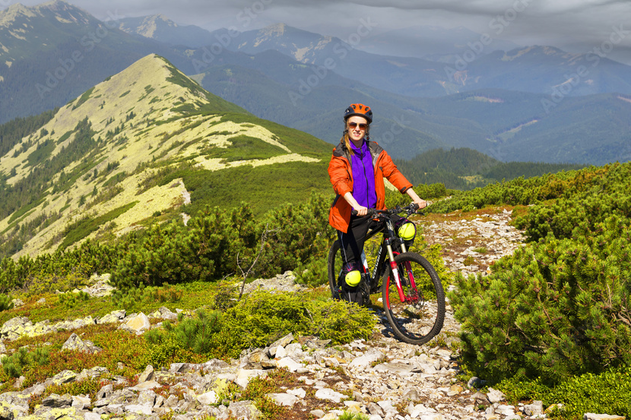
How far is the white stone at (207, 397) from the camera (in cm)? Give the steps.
Edge pixels: (197, 400), (216, 394)
Physical size ≈ 28.7 cm
Size in pixels = √((216 - 197)² + (400 - 394)²) = 20 px
Focal length ≈ 420 px
Distance from the camera = focal length × physical size / size in pixels = 420 × 28.7 / 20 = 602.7 cm
